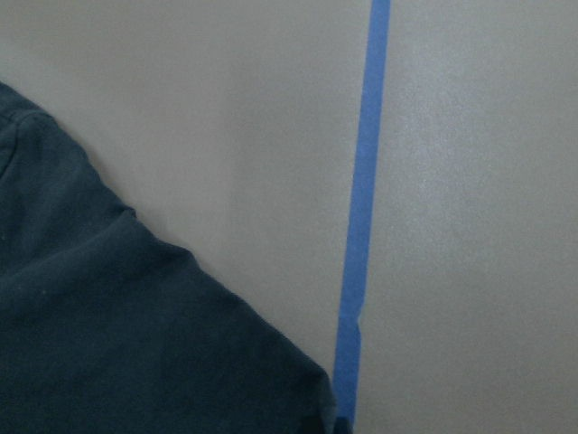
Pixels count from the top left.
[INFO] camera depth of the surface at (x=468, y=158): 18.8 centimetres
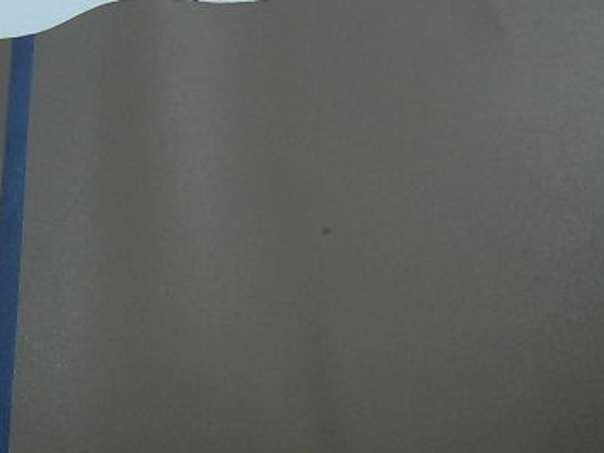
[INFO] camera depth of the surface at (x=301, y=185): 30.1 centimetres
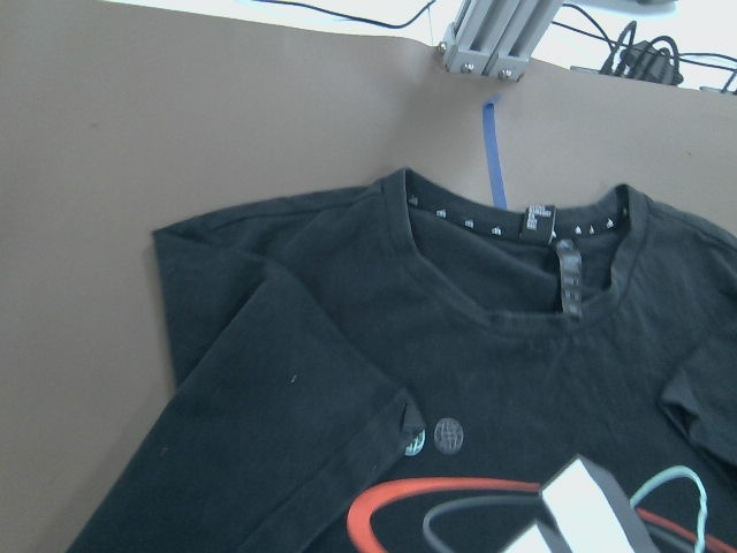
[INFO] camera depth of the surface at (x=302, y=237): 33.5 centimetres
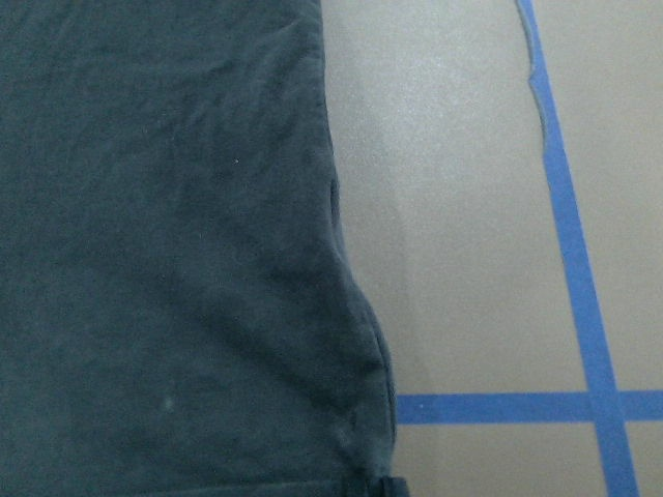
[INFO] camera depth of the surface at (x=541, y=186): 19.6 centimetres
